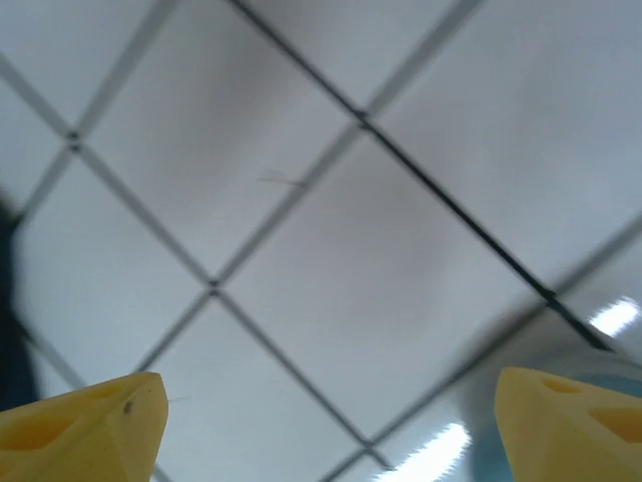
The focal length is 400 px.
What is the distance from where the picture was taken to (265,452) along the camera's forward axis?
18.9cm

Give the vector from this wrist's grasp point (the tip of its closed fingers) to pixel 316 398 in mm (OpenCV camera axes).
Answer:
(-4, 35, 86)

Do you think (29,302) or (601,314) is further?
(29,302)

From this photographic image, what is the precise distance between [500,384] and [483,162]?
0.296ft

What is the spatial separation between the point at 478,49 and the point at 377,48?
0.124 ft

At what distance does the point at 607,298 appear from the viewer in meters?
0.146

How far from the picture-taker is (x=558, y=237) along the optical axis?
148mm

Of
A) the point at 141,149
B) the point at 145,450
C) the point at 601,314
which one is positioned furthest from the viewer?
the point at 141,149

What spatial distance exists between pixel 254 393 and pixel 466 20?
18.0cm

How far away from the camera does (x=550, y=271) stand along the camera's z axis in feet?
0.491

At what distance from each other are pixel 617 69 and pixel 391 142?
0.080 m

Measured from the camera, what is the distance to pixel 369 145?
160mm

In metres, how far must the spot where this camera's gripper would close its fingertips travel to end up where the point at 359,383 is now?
0.085

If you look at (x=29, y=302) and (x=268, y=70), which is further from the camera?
(x=29, y=302)

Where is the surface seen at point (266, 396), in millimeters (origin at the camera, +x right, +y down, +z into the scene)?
(-25, 71, 185)

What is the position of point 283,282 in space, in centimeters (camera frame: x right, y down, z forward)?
(-1.6, 1.7, 17.6)

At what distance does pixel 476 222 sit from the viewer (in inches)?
6.06

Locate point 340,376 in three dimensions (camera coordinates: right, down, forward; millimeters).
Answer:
(9, 58, 175)

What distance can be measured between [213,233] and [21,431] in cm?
11.9

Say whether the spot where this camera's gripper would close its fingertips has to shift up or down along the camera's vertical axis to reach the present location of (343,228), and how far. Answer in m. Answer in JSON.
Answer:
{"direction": "up", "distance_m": 0.041}

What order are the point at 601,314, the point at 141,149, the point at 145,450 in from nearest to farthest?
the point at 145,450, the point at 601,314, the point at 141,149

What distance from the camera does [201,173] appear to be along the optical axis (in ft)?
0.586

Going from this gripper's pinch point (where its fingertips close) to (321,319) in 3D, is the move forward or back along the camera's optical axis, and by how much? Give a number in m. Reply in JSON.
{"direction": "forward", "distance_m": 0.081}

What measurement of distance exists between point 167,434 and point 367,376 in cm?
11.1

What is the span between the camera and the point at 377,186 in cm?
16.1

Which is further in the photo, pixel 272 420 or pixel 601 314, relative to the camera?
pixel 272 420

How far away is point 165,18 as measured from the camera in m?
0.173
